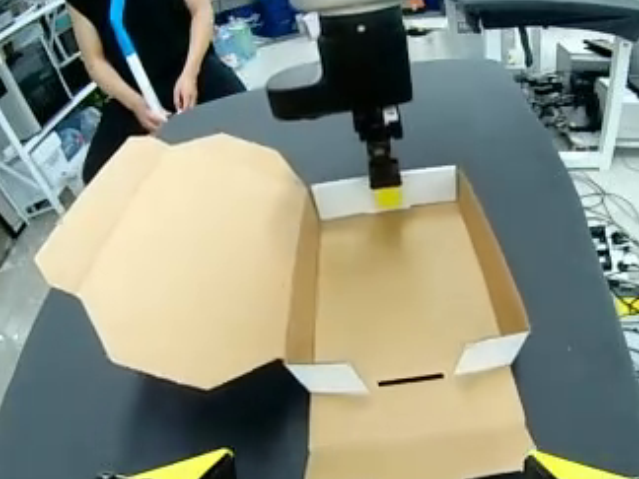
(1) Estimate depth: the surface at [107, 180]. No need to be exact.
Solution: 31 cm.
(2) If I'm looking through this camera, how far away is the box at [399, 292]? No need to be exact.
Solution: 33 cm.
(3) What is the depth separation between the surface at [119, 403] and the surface at [446, 54], the farther of the two? No need to be exact.
Solution: 169 cm.
(4) depth check: the surface at [576, 174] vs the surface at [227, 6], which is farther
Solution: The surface at [227, 6].
(5) How far is the surface at [188, 318] from me, looking through this camera? No need to be exact.
Solution: 25 cm.
(6) the depth at the surface at [409, 109]? No need to be exact.
Solution: 57 cm.
